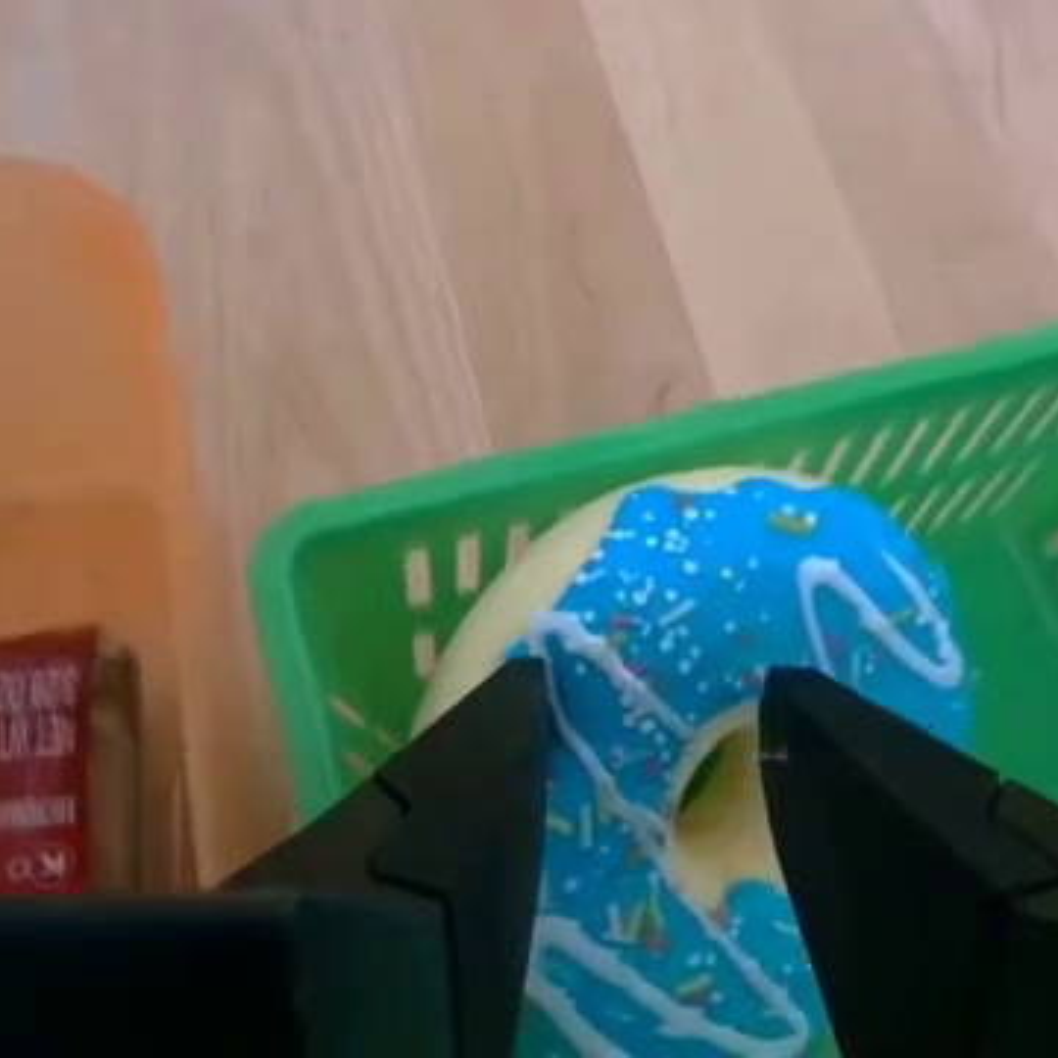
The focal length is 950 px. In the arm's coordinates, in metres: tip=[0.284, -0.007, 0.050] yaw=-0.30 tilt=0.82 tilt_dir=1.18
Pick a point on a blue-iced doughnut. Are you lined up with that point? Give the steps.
Blue-iced doughnut: at (715, 739)
Going straight down, the gripper lands at: (649, 694)
Offset right in the picture ≈ 0.007 m
Offset up in the picture ≈ -0.006 m
Picture right, in the arm's axes = (cos(yaw), sin(yaw)) = (cos(-0.30), sin(-0.30)) = (0.955, -0.296)
Picture up, in the arm's axes = (-sin(yaw), cos(yaw)) = (0.296, 0.955)
Move = offset right × picture right + offset up × picture up = 0.007 × (0.955, -0.296) + (-0.006) × (0.296, 0.955) = (0.005, -0.008) m
New position = tip + move = (0.284, -0.007) + (0.005, -0.008) = (0.289, -0.015) m
Length of the move = √(0.005² + (-0.008)²) = 0.009 m
Lined up (within 0.02 m)? 0.009 < 0.02, so yes
